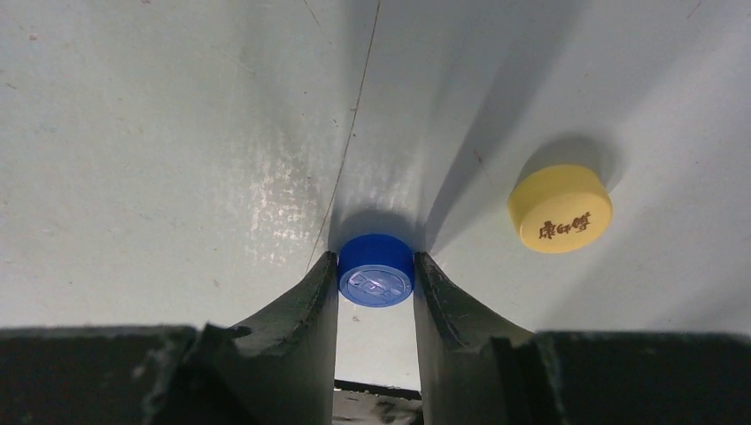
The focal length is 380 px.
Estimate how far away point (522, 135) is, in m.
0.11
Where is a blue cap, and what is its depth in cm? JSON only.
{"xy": [375, 277], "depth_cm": 13.7}
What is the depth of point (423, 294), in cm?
11.7
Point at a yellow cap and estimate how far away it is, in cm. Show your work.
Position in the image: (561, 208)
Opposite edges: (515, 230), (605, 187)
Size in the image = √((605 − 515)² + (230 − 187)²) = 100 px
Physical size ≈ 3.0 cm
Depth = focal length × physical size ÷ size in the image = 380 × 3.0 ÷ 100 = 11.4 cm
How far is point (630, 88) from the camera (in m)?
0.10
